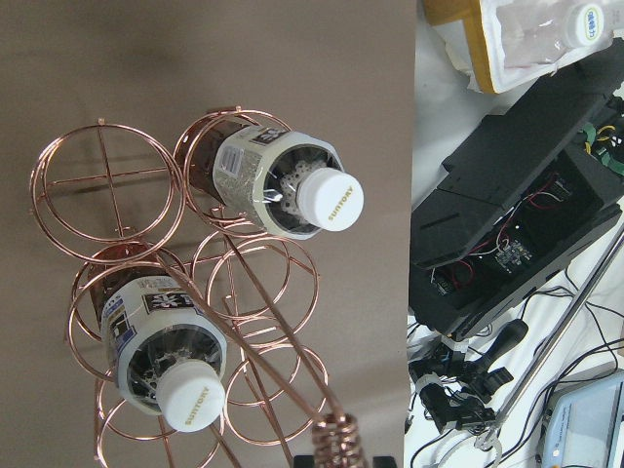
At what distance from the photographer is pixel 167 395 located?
23.3 cm

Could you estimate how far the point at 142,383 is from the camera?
26.0 cm

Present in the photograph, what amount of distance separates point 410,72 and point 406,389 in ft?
1.272

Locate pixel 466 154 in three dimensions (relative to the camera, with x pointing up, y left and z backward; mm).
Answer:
(113, -212, -625)

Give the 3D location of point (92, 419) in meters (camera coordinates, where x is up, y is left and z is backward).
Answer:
(-0.176, 0.211, -0.434)

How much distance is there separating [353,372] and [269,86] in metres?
0.343

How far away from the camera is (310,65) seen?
1.410ft

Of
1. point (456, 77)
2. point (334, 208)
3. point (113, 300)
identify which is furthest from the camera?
point (456, 77)

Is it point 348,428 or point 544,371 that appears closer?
point 348,428

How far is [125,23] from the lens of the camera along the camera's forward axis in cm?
36.0

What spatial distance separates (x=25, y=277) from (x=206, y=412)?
23.8 centimetres

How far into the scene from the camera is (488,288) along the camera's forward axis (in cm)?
59.9

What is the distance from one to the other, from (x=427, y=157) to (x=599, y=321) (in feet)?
1.718

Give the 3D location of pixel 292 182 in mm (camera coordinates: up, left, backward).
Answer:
(31, 11, -263)

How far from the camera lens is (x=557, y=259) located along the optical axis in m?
0.551

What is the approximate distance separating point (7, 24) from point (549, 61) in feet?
1.691

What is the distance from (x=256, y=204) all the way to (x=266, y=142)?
3.8 cm

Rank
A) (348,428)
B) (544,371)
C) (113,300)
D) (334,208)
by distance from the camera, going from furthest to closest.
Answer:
(544,371) > (113,300) > (334,208) > (348,428)

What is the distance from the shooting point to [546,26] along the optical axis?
484mm

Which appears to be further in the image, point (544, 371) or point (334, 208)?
point (544, 371)

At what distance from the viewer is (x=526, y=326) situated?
76.5 cm

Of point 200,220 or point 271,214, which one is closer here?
point 271,214

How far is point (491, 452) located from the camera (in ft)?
2.733
